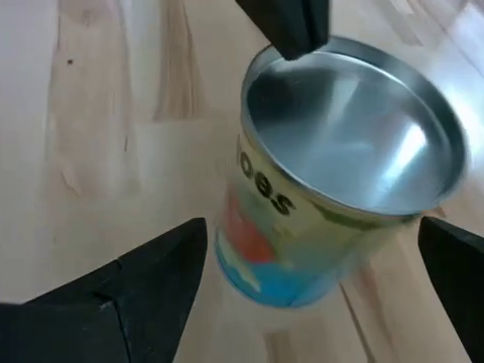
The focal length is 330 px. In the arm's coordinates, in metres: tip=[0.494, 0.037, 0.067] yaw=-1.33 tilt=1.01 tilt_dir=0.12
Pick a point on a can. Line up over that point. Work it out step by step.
Can: at (333, 171)
Where the gripper would land: (321, 237)
Offset right in the picture ≈ -0.004 m
Offset up in the picture ≈ 0.005 m
Picture right, in the arm's axes = (cos(yaw), sin(yaw)) = (cos(-1.33), sin(-1.33)) = (0.238, -0.971)
Picture up, in the arm's axes = (-sin(yaw), cos(yaw)) = (0.971, 0.238)
Move = offset right × picture right + offset up × picture up = -0.004 × (0.238, -0.971) + 0.005 × (0.971, 0.238) = (0.004, 0.005) m
Target = tip + move = (0.494, 0.037) + (0.004, 0.005) = (0.498, 0.042) m
Length of the move = √(0.004² + 0.005²) = 0.006 m
Lined up to begin with (within 0.02 m)? 0.006 < 0.02, so yes
